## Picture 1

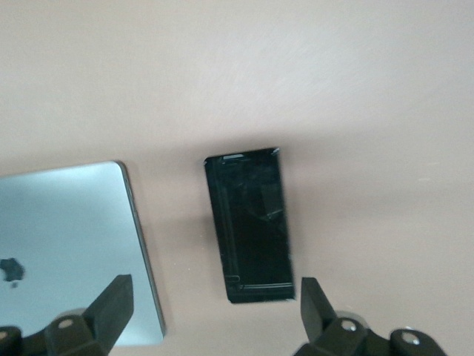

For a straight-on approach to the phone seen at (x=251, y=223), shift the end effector 24 millimeters right and 3 millimeters up.
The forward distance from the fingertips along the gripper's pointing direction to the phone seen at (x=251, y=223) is 116 millimeters.
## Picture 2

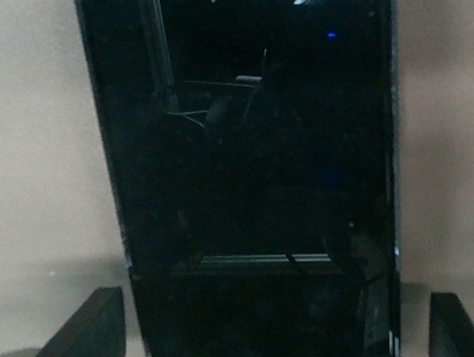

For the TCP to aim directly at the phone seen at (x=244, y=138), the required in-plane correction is 6 millimeters left and 58 millimeters up.
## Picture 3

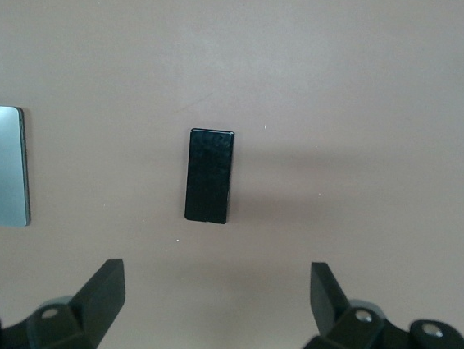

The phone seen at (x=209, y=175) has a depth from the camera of 530 millimeters.
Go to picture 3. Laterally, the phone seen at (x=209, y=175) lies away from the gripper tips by 39 millimeters left.
